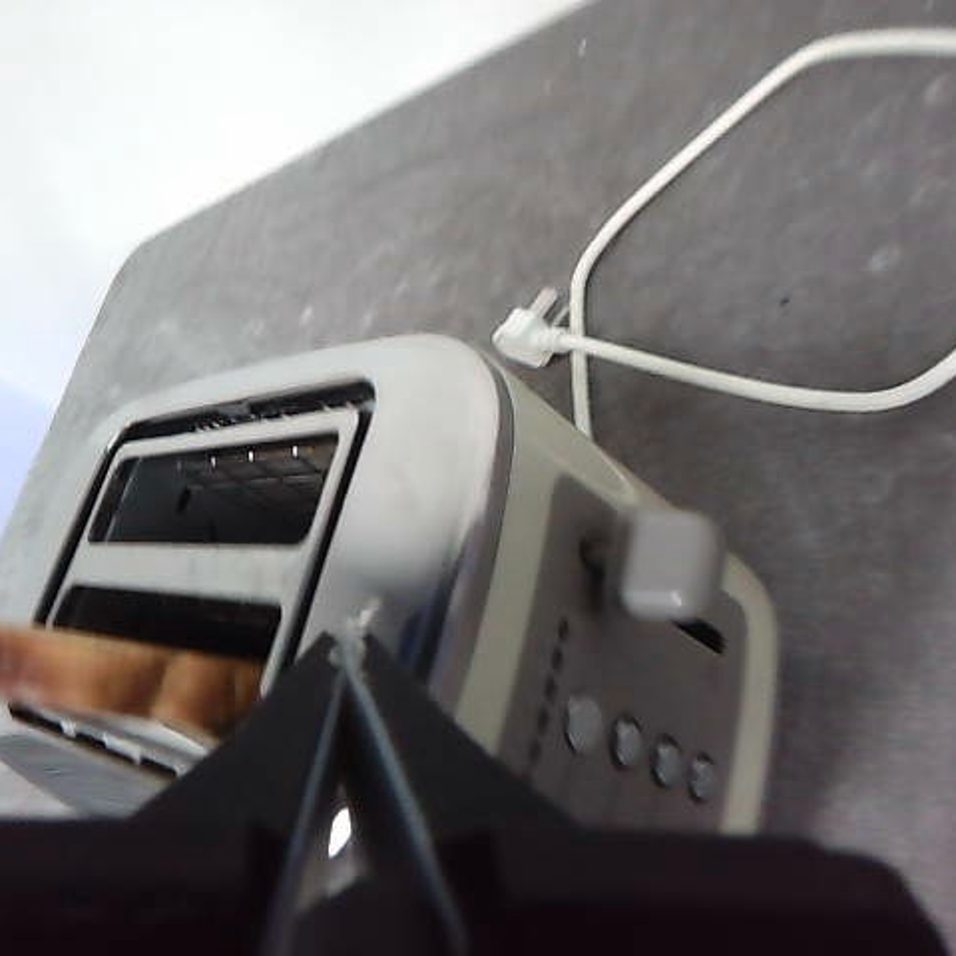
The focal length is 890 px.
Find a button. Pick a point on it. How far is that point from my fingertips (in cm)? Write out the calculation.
Where the fingertips would meet: at (361, 648), depth: about 13.4 cm
Button: at (582, 731), depth: about 23.2 cm
Forward = object depth - fingertip depth = 23.2 - 13.4 = 9.8 cm
Right of the fingertips: about 5.7 cm
Down from the fingertips: about 4.1 cm
Distance = sqrt(forward^2 + right^2 + down^2) = sqrt(9.8^2 + 5.7^2 + 4.1^2) = 12.1 cm
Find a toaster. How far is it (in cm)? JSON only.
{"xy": [383, 488], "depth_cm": 23.8}
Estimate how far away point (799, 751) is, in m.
0.311
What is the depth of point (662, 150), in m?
0.492
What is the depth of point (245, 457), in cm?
31.2
